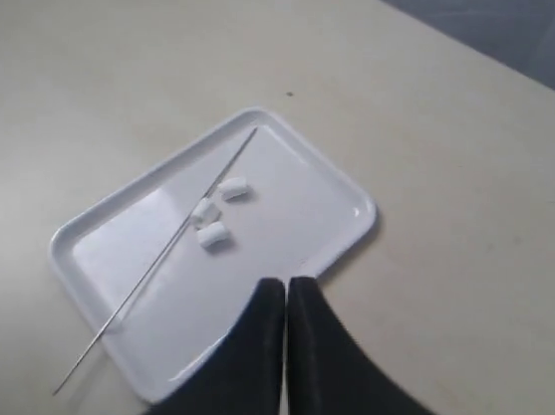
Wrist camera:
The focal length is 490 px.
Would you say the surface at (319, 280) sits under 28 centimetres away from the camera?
no
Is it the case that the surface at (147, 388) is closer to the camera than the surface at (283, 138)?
yes
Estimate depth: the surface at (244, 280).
44.8 centimetres
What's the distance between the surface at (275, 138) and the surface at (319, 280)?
17.0 centimetres
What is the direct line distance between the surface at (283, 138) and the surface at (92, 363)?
28.2 centimetres
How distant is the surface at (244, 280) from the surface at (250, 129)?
17.8 centimetres
